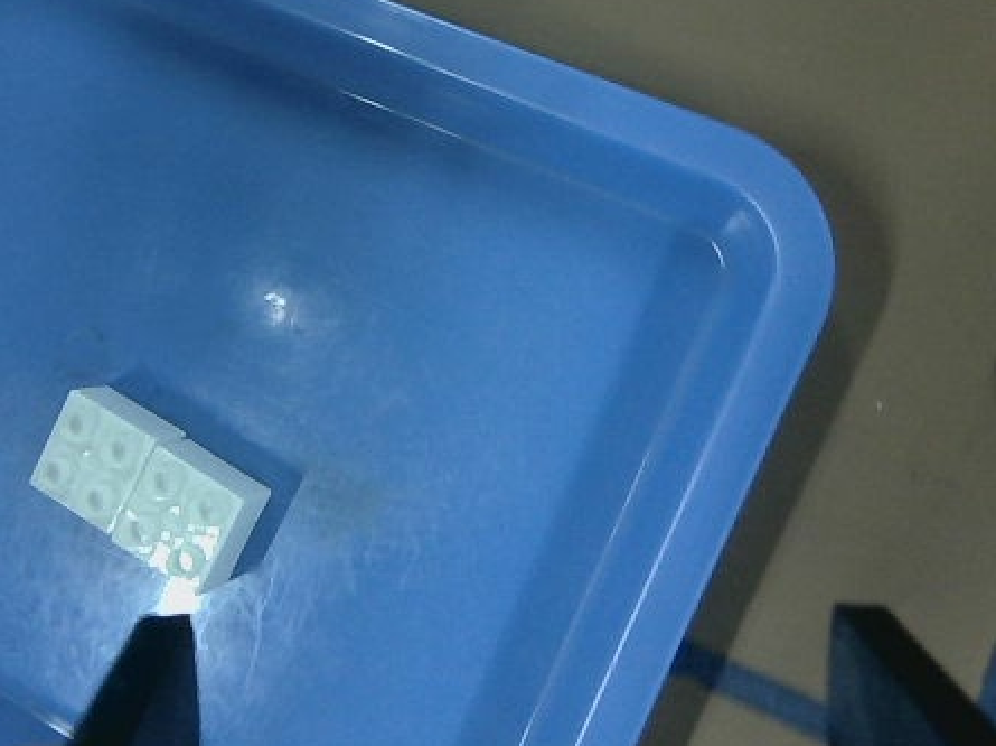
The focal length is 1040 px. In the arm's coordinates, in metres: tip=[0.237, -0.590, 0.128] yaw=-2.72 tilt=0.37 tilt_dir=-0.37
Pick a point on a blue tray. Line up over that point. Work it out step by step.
Blue tray: pixel (482, 299)
Spot straight below the gripper: (603, 532)
Offset right in the picture ≈ -0.031 m
Offset up in the picture ≈ 0.065 m
Picture right, in the arm's axes = (cos(yaw), sin(yaw)) = (cos(-2.72), sin(-2.72)) = (-0.912, -0.409)
Picture up, in the arm's axes = (-sin(yaw), cos(yaw)) = (0.409, -0.912)
Move = offset right * picture right + offset up * picture up = -0.031 * (-0.912, -0.409) + 0.065 * (0.409, -0.912) = (0.055, -0.047) m
Goal = tip + move = (0.237, -0.590) + (0.055, -0.047) = (0.292, -0.637) m
Length of the move = sqrt(0.055^2 + (-0.047)^2) = 0.072 m
Lined up before the move (within 0.02 m)? 0.072 >= 0.02, so no
